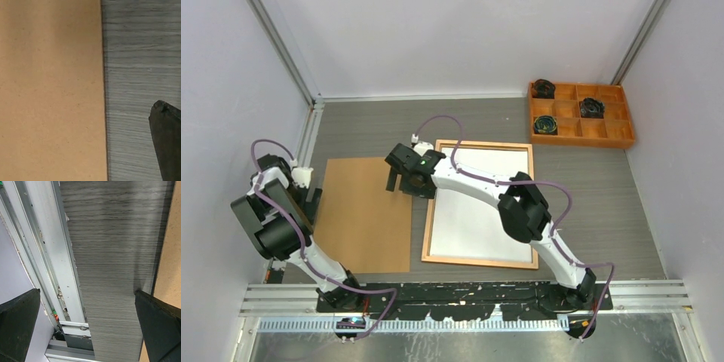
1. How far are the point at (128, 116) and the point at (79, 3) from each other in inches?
3.2
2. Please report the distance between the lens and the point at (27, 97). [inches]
8.6
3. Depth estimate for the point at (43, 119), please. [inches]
8.9
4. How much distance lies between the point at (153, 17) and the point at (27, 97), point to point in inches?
4.2
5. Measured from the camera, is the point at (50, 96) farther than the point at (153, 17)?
Yes.
